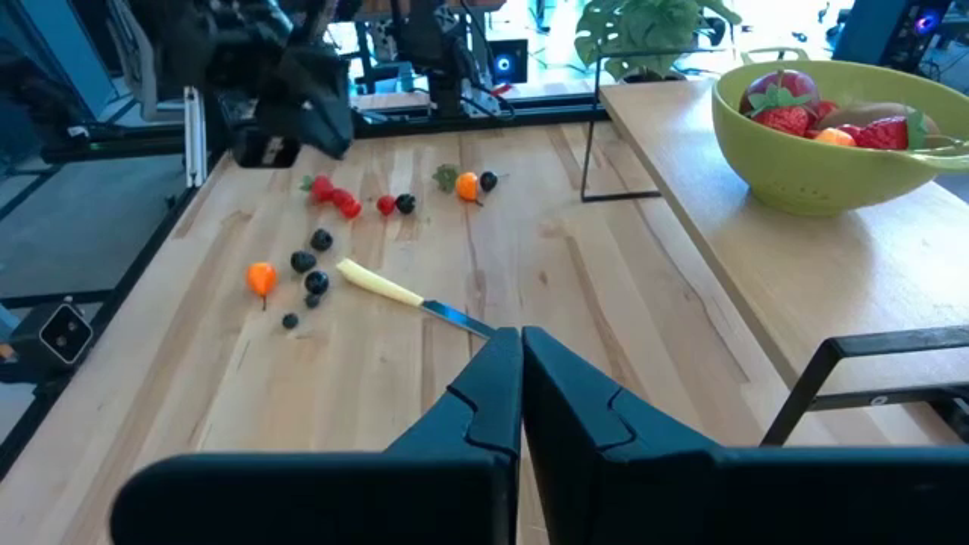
In this image, the dark berry located at 318,280 sits on the gripper's left.
The axial distance from the jaws to the bowl located at 812,179 is nineteen centimetres.
The planar move that aligns the end effector with the bowl located at 812,179 is eighteen centimetres to the right and one centimetre up.
The TCP must translate sideways to align with the knife located at 355,273, by fourteen centimetres to the left.
